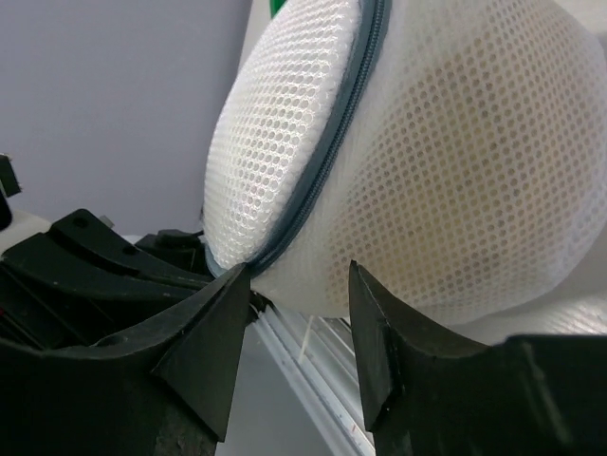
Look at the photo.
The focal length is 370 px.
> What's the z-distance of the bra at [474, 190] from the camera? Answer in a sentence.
The camera's distance to the bra at [474, 190] comes out to 140 mm.
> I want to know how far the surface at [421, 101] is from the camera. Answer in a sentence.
In camera coordinates, the surface at [421, 101] has a depth of 129 mm.
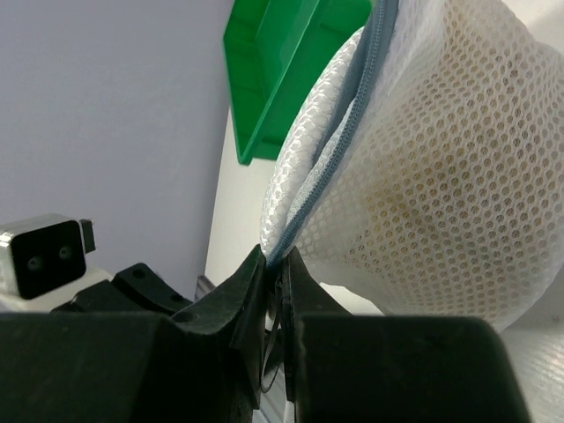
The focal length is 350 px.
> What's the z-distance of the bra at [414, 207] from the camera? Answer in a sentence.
The camera's distance to the bra at [414, 207] comes out to 152 mm.
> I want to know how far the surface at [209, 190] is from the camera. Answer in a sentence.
In camera coordinates, the surface at [209, 190] has a depth of 827 mm.
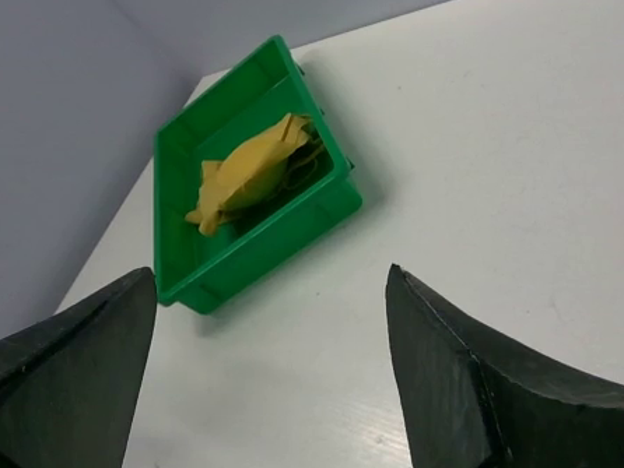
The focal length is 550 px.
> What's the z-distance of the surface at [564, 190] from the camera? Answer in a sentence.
The camera's distance to the surface at [564, 190] comes out to 432 mm.
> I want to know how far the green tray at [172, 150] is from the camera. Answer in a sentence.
In camera coordinates, the green tray at [172, 150] has a depth of 817 mm.
